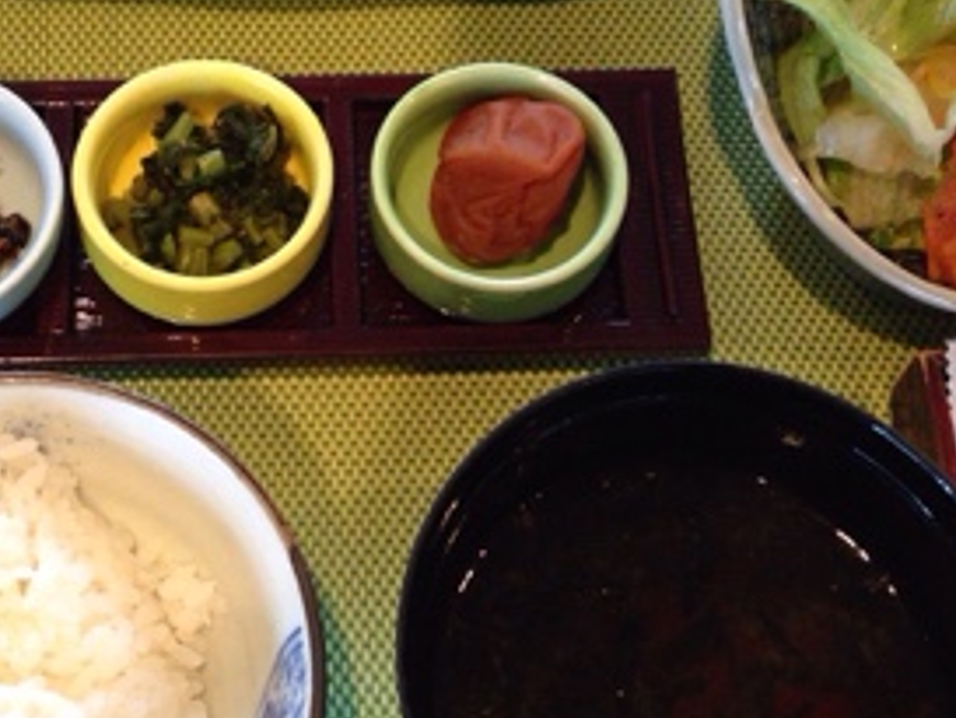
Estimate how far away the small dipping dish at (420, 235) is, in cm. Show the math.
Endpoints: (369, 192), (629, 192)
True size ≈ 6.0 cm
Size in pixels = 629 - 369 = 260 px
Focal length ≈ 1890 px
Distance from the camera = focal length · true size / size in pixels = 1890 · 6.0 / 260 = 43.6 cm
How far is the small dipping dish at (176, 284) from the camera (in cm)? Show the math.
Endpoints: (202, 60), (202, 327)
True size ≈ 6.1 cm
Size in pixels = 327 - 60 = 267 px
Distance from the camera = focal length · true size / size in pixels = 1890 · 6.1 / 267 = 43.2 cm
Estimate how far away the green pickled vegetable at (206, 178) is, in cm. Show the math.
Endpoints: (109, 203), (310, 201)
True size ≈ 4.6 cm
Size in pixels = √((310 - 109)² + (203 - 201)²) = 201 px
Distance from the camera = focal length · true size / size in pixels = 1890 · 4.6 / 201 = 43.3 cm
